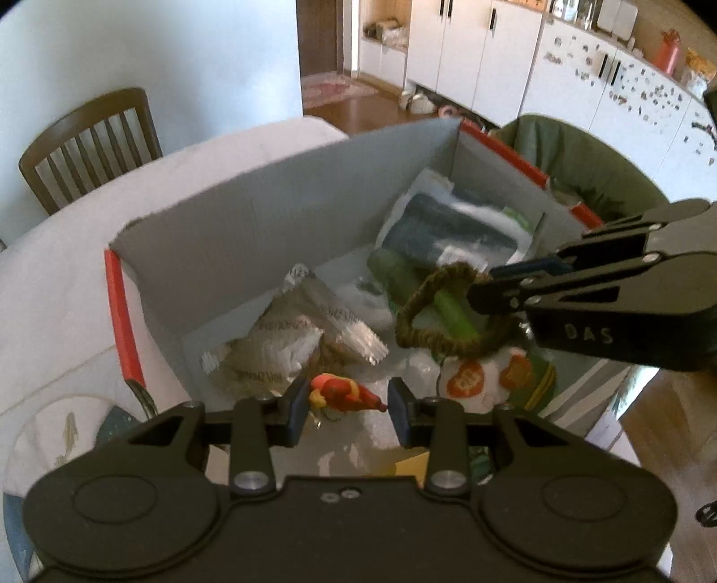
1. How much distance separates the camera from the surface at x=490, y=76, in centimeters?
Somewhere near 146.3 centimeters.
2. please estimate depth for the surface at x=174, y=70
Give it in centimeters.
Close to 73.3 centimeters.
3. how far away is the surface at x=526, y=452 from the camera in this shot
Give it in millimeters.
Roughly 60 millimeters from the viewpoint.
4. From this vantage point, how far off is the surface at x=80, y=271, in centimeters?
It's roughly 25.6 centimeters from the lens.
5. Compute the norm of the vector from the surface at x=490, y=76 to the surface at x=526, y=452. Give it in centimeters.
approx 204.5 centimeters
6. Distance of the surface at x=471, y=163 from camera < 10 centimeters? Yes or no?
no
